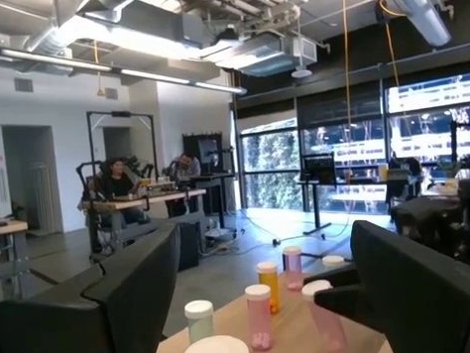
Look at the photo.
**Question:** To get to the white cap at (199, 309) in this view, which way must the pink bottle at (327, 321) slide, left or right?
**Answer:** left

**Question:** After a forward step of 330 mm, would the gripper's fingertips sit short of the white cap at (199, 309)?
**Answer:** No

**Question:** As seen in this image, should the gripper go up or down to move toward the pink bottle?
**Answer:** down

